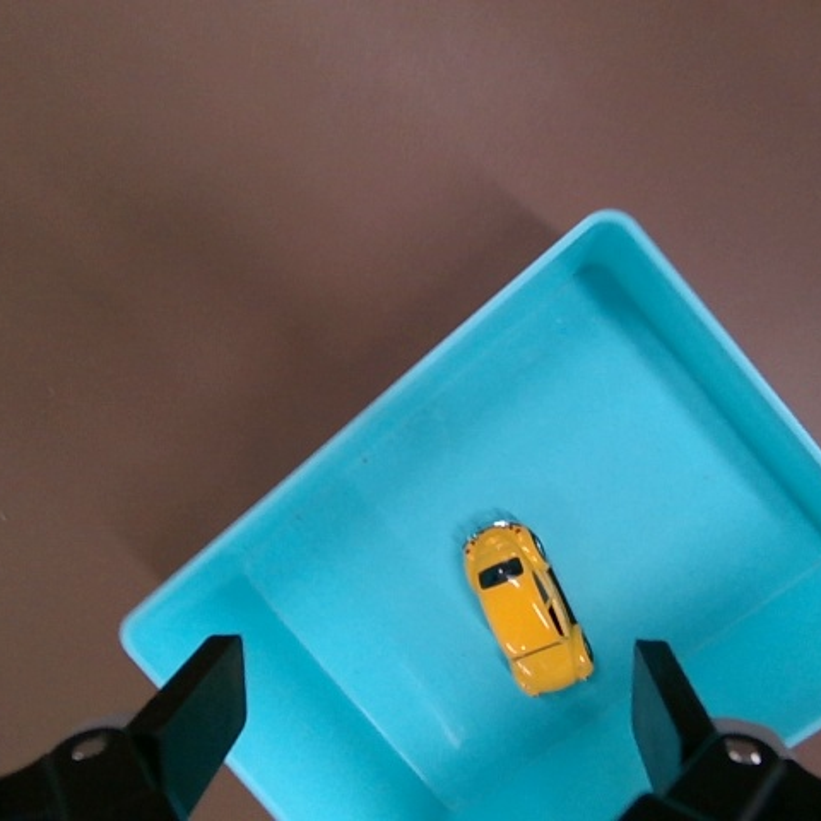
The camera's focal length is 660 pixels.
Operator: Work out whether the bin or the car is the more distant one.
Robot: car
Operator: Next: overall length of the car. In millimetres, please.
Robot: 103
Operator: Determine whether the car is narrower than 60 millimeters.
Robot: Yep
